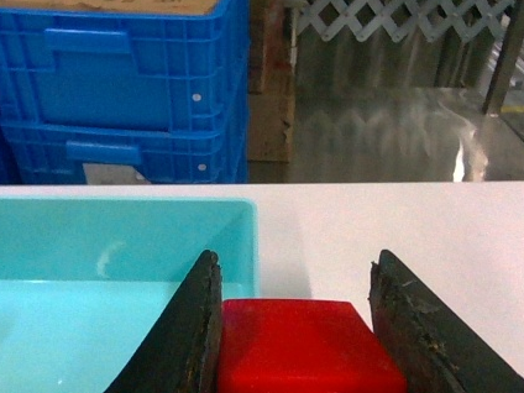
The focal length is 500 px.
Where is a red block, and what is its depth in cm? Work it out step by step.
Location: (309, 382)
Edge pixels: (218, 375), (401, 375)
Size in pixels = 401 - 218 = 183 px
Actual size ≈ 2.9 cm
Distance from the camera = focal length * actual size / size in pixels = 500 * 2.9 / 183 = 7.9 cm
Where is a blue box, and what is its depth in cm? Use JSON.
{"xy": [51, 287], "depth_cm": 48.6}
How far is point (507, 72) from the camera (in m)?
1.336
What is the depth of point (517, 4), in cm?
125.6
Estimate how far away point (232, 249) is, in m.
0.468
